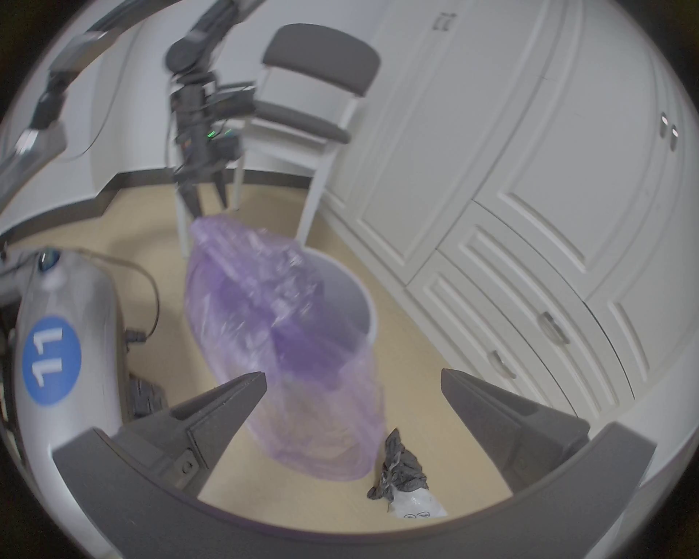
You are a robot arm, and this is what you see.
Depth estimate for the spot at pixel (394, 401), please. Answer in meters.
0.424 m
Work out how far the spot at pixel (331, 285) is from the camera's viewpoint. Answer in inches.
13.7 in
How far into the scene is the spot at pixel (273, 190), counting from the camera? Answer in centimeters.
101.5 cm
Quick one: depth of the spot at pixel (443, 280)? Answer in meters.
0.557 m
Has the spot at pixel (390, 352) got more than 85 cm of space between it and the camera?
no
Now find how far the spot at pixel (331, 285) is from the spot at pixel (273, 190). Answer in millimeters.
955 mm
